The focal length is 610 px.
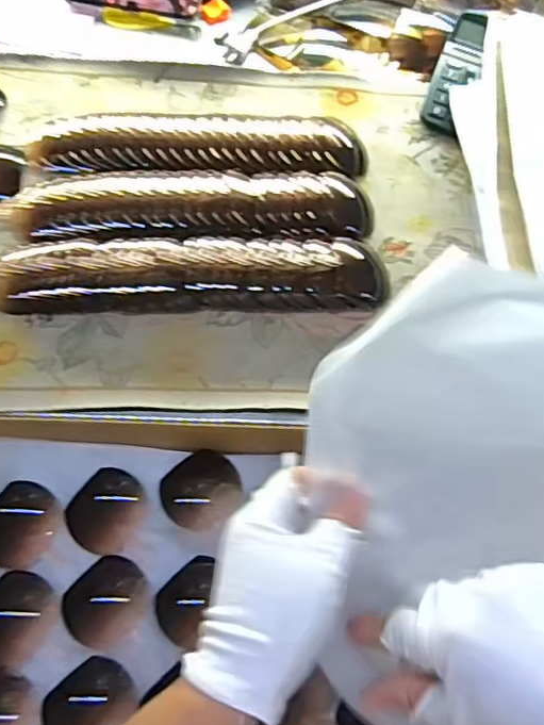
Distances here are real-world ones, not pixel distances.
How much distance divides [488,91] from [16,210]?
471 mm

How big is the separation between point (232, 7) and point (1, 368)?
49.8cm

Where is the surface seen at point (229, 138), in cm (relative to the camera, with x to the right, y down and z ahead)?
(-4.1, -21.2, 58.0)

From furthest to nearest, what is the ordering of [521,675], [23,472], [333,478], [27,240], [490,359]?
1. [27,240]
2. [23,472]
3. [490,359]
4. [333,478]
5. [521,675]

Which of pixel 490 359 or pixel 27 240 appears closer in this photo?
pixel 490 359

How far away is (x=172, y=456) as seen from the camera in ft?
1.668

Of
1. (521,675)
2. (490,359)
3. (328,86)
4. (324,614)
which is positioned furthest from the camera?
(328,86)

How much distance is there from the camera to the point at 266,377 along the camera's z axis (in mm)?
512

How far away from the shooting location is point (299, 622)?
293 millimetres

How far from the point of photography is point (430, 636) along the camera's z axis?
0.929 ft

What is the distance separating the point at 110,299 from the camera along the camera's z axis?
51.0cm

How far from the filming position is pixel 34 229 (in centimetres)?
54.0

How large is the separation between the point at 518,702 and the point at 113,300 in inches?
15.53

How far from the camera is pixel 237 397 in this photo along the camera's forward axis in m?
0.497

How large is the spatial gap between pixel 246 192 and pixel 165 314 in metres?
0.133

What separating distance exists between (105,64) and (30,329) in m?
0.318

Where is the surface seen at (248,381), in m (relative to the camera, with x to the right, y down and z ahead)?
(-0.020, 0.016, 0.507)

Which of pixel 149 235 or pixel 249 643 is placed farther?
pixel 149 235

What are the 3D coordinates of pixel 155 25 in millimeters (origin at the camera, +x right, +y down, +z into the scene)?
(-131, -378, 680)

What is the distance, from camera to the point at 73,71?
0.622 m

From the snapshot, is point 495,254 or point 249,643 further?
point 495,254

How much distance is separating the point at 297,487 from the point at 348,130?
439mm

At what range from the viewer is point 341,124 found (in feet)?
2.102
